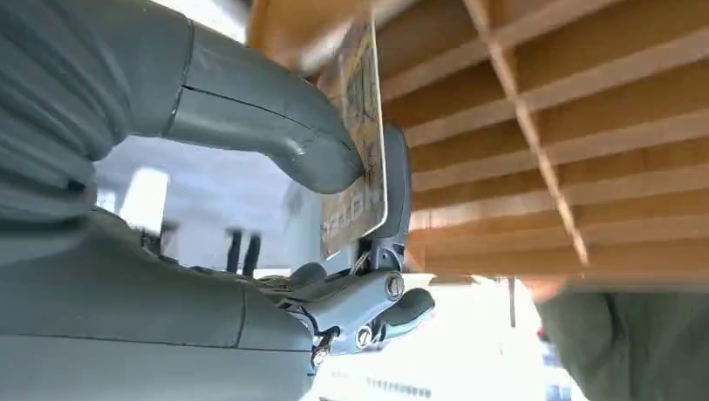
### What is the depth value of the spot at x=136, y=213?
248.9 centimeters

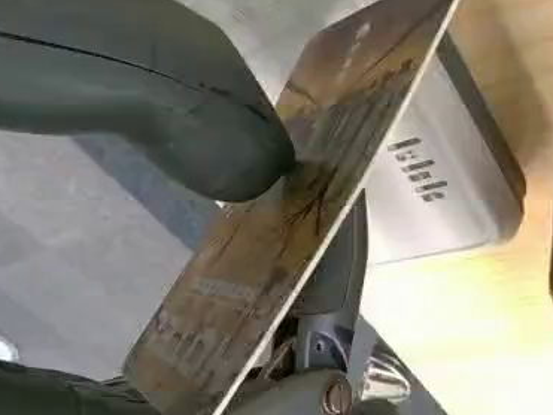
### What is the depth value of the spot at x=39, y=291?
211.7 centimeters

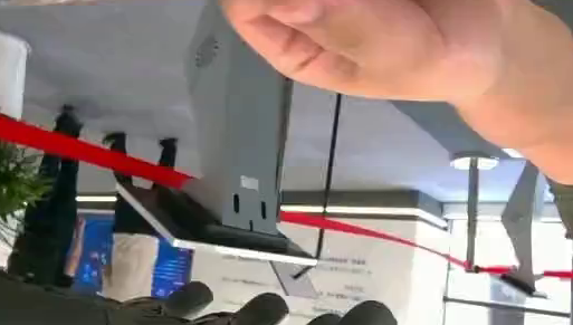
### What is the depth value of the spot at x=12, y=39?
242.0 centimeters

